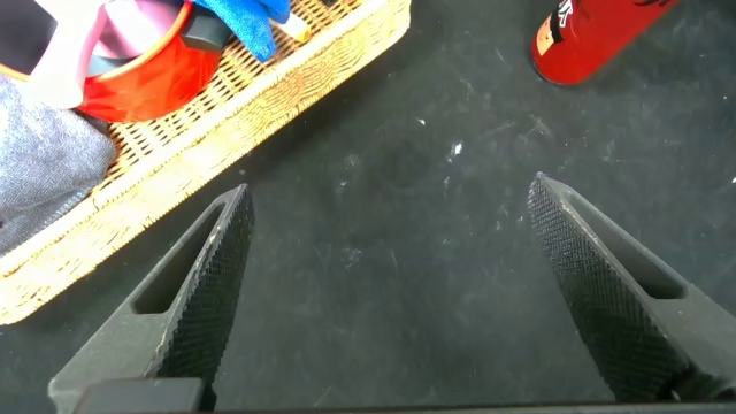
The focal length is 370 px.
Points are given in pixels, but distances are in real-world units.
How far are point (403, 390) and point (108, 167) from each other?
0.263 metres

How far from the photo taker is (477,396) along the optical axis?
10.27 inches

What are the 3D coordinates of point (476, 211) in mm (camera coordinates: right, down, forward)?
(90, 4, 287)

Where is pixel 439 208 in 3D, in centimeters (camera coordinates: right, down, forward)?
(6.1, 0.2, 28.7)

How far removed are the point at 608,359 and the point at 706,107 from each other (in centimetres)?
34.9

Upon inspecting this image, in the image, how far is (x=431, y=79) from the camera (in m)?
0.308

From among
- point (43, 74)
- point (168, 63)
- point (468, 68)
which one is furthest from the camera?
point (468, 68)

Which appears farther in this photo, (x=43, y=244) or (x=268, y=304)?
(x=268, y=304)

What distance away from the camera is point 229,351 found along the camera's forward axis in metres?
0.262

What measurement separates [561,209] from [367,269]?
0.188 m

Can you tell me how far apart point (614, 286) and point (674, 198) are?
29.2 cm

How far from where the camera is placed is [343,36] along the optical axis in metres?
0.246

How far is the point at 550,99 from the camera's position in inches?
12.14

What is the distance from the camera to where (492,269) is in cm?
27.9

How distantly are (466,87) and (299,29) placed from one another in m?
0.142

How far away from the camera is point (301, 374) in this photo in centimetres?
26.0

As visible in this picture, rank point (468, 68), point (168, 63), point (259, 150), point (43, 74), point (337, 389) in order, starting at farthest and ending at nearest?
point (468, 68), point (259, 150), point (337, 389), point (168, 63), point (43, 74)

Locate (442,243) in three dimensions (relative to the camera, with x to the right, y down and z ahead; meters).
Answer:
(0.062, 0.029, 0.282)

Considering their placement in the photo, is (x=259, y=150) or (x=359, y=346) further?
(x=259, y=150)

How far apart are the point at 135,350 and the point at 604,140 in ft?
1.137

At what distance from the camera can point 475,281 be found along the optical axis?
10.90 inches

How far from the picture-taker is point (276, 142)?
29.2cm

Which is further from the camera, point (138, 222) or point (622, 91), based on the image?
point (622, 91)
